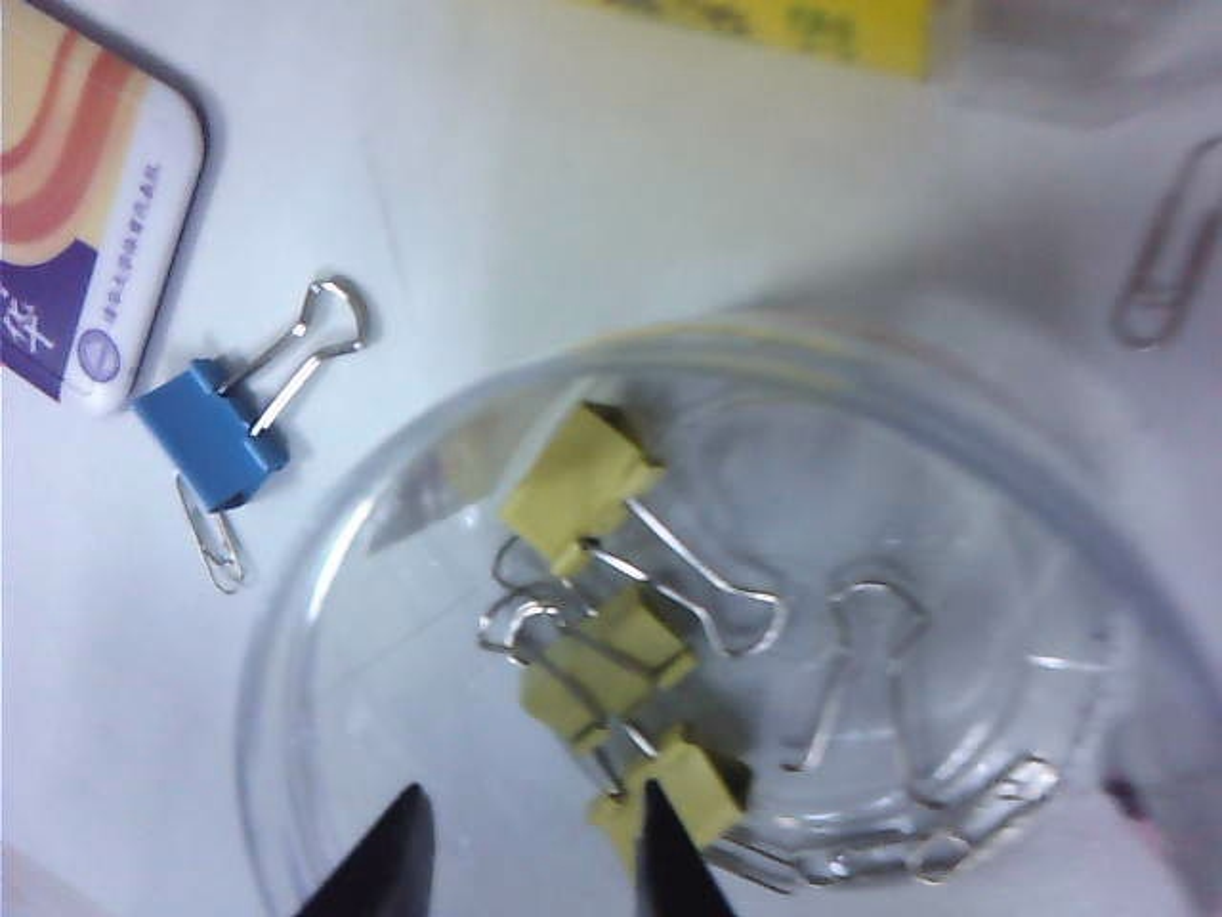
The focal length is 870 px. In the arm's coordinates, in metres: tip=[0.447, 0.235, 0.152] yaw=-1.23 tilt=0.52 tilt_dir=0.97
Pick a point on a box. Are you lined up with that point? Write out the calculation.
Box: at (382, 574)
Going straight down, the gripper lands at: (666, 646)
Gap right in the picture ≈ -0.059 m
Gap up in the picture ≈ 0.004 m
Picture right, in the arm's axes = (cos(yaw), sin(yaw)) = (cos(-1.23), sin(-1.23)) = (0.334, -0.942)
Picture up, in the arm's axes = (-sin(yaw), cos(yaw)) = (0.942, 0.334)
Move = gap right × picture right + gap up × picture up = -0.059 × (0.334, -0.942) + 0.004 × (0.942, 0.334) = (-0.016, 0.057) m
New position = tip + move = (0.447, 0.235) + (-0.016, 0.057) = (0.431, 0.292) m
Distance to move = √((-0.016)² + 0.057²) = 0.059 m
Lined up (within 0.02 m)? 0.059 ≥ 0.02, so no
